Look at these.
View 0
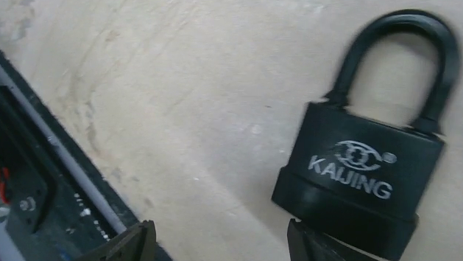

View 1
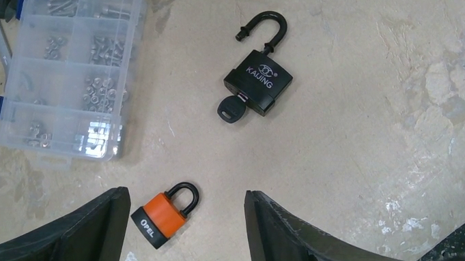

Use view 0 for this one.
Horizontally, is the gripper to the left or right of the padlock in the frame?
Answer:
left
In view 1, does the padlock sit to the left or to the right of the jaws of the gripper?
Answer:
left
